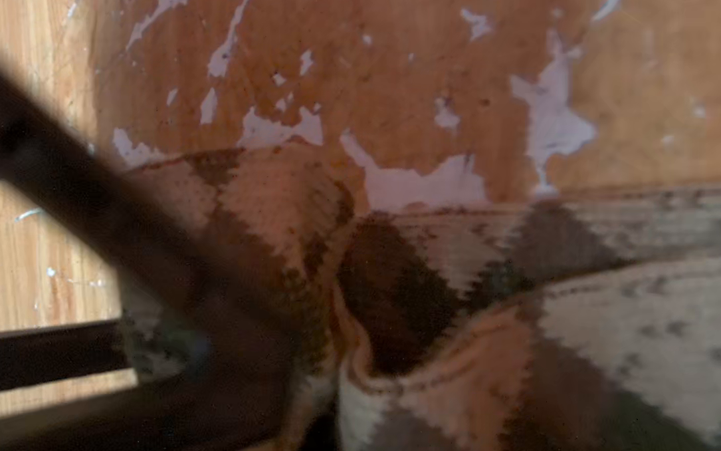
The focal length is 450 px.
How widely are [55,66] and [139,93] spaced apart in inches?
1.69

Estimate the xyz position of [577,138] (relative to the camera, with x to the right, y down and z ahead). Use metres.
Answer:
(0.035, -0.015, 0.088)

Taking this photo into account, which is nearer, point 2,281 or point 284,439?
point 284,439

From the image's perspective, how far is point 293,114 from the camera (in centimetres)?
10.3

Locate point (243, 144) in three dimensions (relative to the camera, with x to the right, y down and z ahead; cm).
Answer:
(-3.0, -1.9, 10.9)

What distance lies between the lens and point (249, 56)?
0.346ft

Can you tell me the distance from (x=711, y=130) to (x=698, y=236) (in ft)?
0.052

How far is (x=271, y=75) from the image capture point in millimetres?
104

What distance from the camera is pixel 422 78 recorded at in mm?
94

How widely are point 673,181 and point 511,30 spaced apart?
0.111 ft

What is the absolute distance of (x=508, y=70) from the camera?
0.293 feet

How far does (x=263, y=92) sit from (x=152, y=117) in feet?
0.125

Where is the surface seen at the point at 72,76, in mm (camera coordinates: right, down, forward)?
(-95, -46, 127)

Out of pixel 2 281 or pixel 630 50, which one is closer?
pixel 630 50

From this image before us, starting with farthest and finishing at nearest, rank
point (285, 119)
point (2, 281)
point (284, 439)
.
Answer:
point (2, 281), point (285, 119), point (284, 439)

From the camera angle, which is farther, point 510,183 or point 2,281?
point 2,281

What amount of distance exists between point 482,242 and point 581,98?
2.8 centimetres

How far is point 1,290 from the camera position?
15.3 centimetres

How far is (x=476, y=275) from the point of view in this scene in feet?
0.290

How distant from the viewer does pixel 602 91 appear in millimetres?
86

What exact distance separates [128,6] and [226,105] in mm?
47

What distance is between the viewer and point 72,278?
137mm

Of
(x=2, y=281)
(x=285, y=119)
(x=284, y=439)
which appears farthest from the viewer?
(x=2, y=281)
